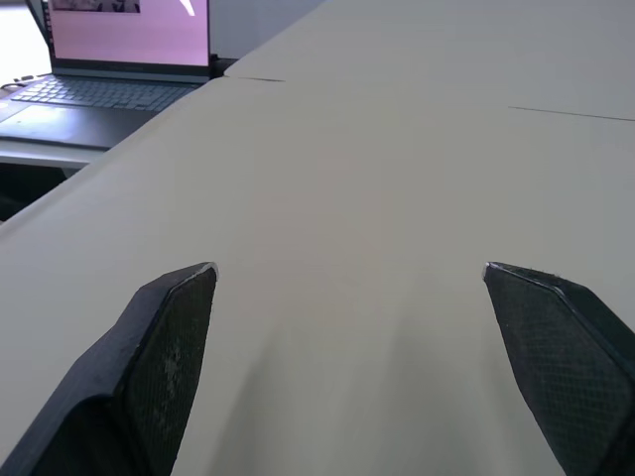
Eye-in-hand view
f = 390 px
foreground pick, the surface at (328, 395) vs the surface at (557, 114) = surface at (328, 395)
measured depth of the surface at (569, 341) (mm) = 68
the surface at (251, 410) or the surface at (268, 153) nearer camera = surface at (251, 410)
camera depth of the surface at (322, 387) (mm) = 119
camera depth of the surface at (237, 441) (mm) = 107
